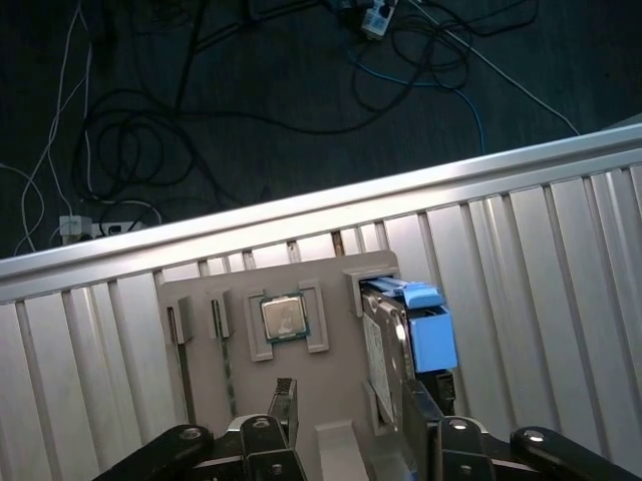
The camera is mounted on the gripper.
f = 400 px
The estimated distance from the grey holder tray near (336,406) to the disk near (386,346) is 133 mm.
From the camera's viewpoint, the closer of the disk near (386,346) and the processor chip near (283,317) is the disk.
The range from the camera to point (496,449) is 103 mm.
